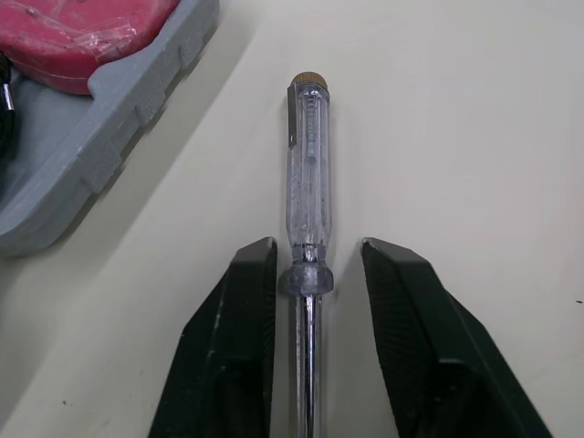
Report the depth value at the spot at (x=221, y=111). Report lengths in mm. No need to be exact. 120mm
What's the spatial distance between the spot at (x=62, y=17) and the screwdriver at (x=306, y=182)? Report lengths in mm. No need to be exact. 82mm
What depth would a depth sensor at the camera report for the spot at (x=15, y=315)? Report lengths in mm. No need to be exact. 90mm
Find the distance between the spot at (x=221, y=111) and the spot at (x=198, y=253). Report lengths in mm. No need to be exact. 50mm
